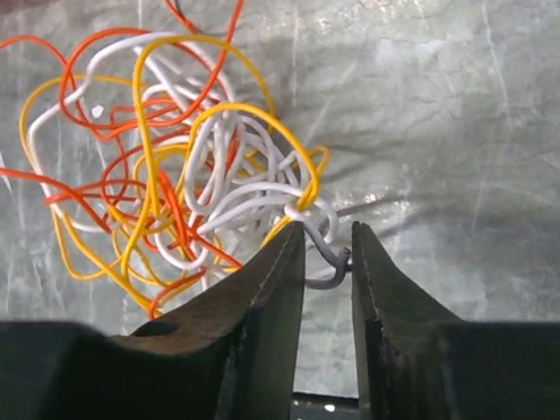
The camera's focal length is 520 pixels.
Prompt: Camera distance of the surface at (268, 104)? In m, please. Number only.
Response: 0.194

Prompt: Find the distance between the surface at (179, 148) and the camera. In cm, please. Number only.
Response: 20.0

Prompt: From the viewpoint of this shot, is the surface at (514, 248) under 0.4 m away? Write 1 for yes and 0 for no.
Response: 1

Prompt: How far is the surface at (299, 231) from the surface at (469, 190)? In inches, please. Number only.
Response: 2.5

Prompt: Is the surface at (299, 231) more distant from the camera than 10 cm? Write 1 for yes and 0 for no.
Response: 1

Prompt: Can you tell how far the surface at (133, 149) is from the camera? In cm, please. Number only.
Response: 23.1

